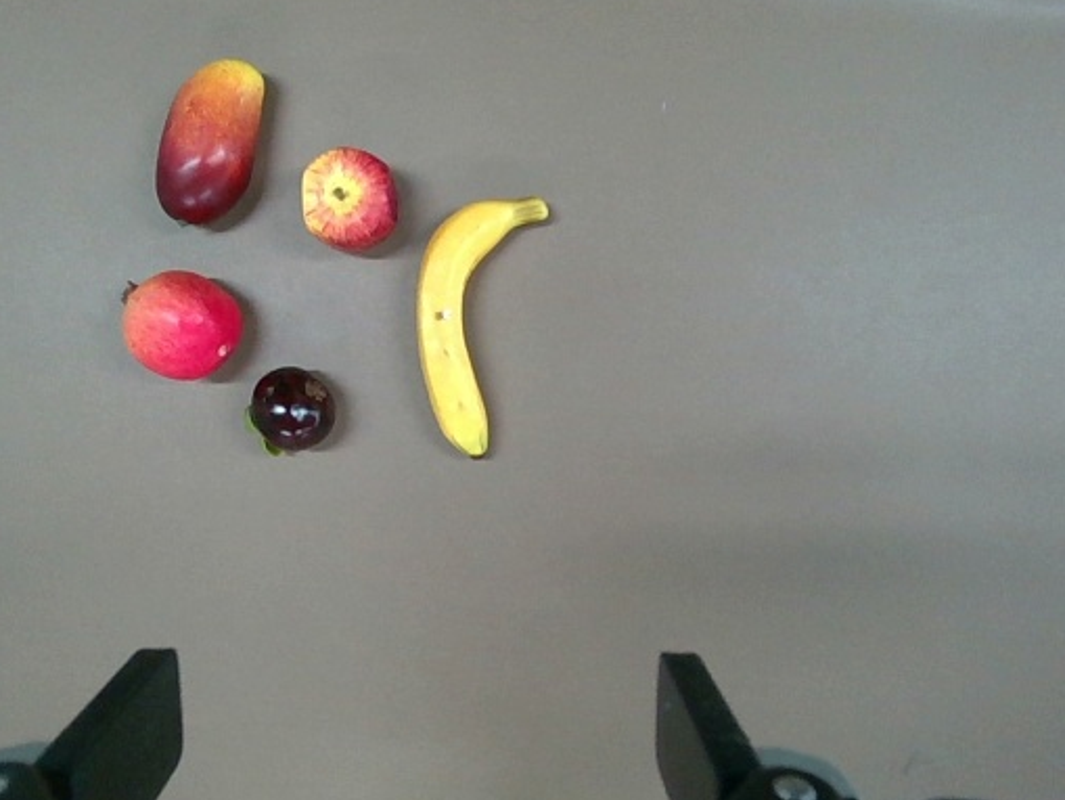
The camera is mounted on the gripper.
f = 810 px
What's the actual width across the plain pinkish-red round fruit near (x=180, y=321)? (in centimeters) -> 8.0 cm
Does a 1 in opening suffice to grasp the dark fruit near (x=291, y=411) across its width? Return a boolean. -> false
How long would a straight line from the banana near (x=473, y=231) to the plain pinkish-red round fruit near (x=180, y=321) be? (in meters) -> 0.212 m
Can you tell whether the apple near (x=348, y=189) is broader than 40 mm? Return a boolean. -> true
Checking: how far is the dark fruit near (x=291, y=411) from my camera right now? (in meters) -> 0.570 m
